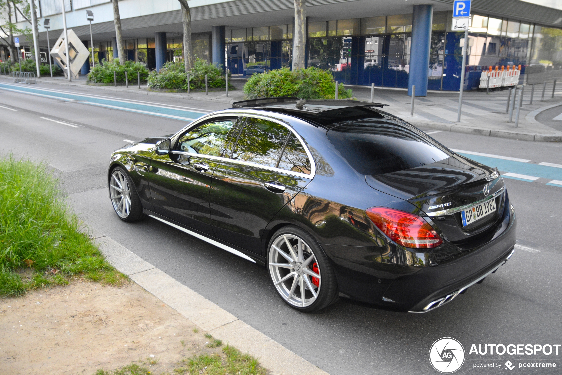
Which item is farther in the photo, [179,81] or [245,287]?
[179,81]

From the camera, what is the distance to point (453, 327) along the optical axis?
11.4 feet

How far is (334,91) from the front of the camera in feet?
66.3

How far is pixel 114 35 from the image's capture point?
51.0 meters

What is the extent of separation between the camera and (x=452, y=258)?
3.08 meters

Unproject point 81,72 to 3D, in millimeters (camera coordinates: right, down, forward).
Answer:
(-26252, -15022, 60875)

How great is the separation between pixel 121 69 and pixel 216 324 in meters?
35.0

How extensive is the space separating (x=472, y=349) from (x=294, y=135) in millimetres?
2063

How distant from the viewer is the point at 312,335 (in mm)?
3391

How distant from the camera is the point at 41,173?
5816 millimetres

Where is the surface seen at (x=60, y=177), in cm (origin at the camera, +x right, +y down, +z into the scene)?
(-376, -16, 788)

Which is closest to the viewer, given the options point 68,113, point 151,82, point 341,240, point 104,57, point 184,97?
point 341,240

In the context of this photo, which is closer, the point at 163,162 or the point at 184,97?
the point at 163,162

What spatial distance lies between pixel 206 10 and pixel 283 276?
3143 centimetres

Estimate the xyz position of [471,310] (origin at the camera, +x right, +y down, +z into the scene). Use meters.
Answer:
(1.51, 0.97, 3.68)

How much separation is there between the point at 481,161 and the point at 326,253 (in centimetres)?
710

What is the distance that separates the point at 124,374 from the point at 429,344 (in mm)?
2041

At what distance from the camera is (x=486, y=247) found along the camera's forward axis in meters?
3.33

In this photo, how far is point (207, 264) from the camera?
4613 millimetres

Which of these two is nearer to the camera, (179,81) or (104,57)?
(179,81)

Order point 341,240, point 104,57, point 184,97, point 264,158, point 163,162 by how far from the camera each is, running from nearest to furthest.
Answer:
point 341,240 → point 264,158 → point 163,162 → point 184,97 → point 104,57

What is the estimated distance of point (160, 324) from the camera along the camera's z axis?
11.0 feet

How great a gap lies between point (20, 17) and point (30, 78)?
3342 cm
